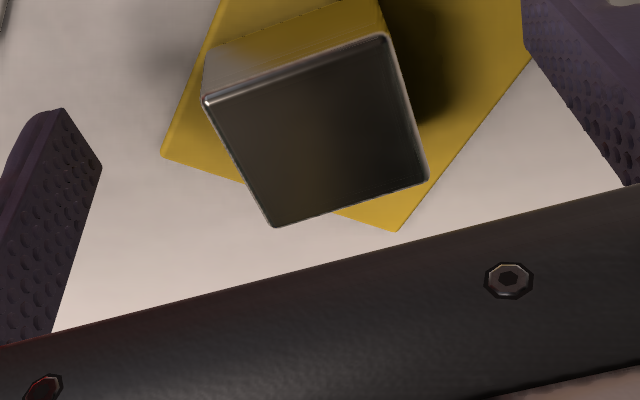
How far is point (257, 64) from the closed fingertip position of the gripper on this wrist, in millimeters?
10

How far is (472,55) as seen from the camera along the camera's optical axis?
0.180 metres

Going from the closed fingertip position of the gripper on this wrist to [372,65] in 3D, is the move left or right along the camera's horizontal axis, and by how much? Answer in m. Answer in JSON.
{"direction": "right", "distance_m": 0.019}

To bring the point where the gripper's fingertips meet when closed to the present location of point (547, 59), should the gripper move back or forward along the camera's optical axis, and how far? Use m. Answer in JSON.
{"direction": "back", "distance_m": 0.018}

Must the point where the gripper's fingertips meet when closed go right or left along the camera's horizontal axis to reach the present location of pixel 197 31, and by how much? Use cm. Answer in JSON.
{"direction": "left", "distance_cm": 2.8}

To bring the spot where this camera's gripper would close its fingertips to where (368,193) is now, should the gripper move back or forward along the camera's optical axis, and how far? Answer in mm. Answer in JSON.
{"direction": "forward", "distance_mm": 25}

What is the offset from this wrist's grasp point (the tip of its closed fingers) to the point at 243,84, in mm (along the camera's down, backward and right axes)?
(2, 0, -12)

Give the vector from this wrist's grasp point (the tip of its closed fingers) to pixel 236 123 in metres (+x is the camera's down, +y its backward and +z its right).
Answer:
(0.011, -0.006, -0.014)

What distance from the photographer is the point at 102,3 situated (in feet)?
0.545

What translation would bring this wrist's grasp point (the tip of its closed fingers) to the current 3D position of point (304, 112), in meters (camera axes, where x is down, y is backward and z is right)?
(0.008, -0.006, 0.003)

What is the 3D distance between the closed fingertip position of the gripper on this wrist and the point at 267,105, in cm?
1.0

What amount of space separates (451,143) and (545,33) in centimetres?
7.5

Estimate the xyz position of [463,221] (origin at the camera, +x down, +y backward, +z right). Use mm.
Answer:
(8, -231, 54)

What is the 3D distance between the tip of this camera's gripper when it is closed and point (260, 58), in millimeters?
11

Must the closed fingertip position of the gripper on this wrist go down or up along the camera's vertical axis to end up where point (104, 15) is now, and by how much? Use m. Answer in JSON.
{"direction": "up", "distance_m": 0.020}

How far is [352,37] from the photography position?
0.481 ft

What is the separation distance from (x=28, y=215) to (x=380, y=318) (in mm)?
90

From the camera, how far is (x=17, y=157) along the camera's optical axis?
135mm

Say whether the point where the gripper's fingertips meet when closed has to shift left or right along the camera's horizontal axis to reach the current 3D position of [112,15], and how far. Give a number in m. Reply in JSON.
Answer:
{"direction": "left", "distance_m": 0.050}
